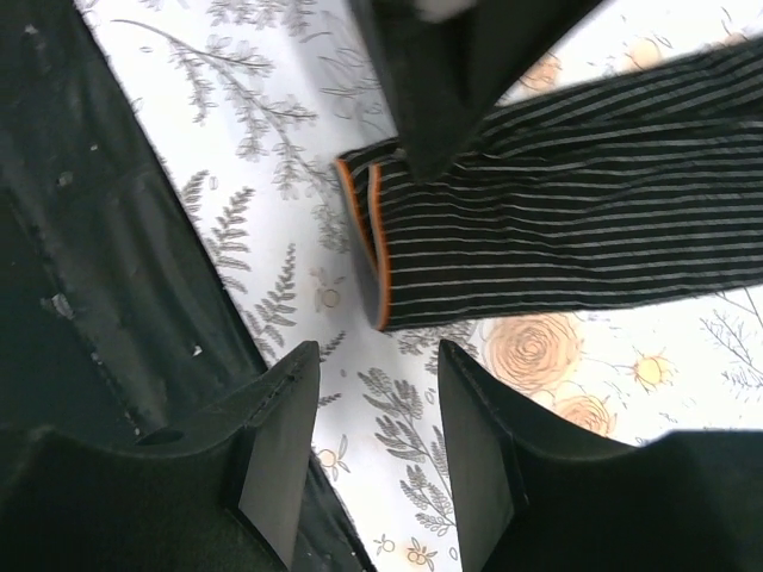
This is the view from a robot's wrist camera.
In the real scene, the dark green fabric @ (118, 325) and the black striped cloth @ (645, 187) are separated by 22.5 cm, point to point.
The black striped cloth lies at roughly 18.0 cm from the camera.
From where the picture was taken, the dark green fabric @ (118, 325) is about 20.3 cm away.
